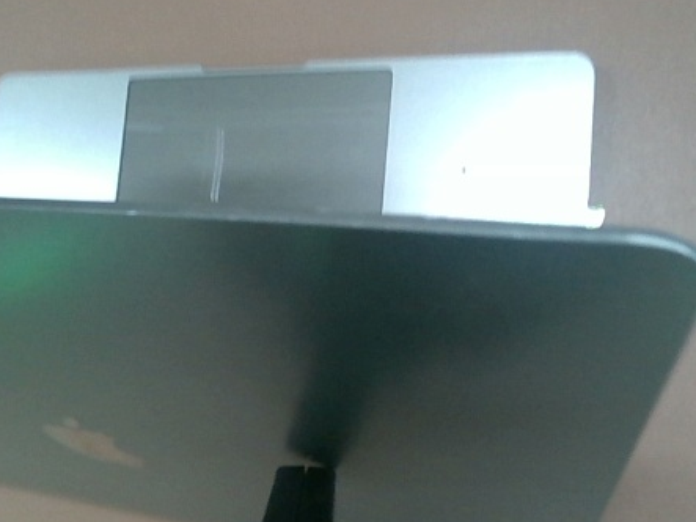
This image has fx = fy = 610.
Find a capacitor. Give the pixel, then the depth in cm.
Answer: not visible
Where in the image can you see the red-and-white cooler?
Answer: red-and-white cooler not found
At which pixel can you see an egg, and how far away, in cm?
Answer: not in this picture
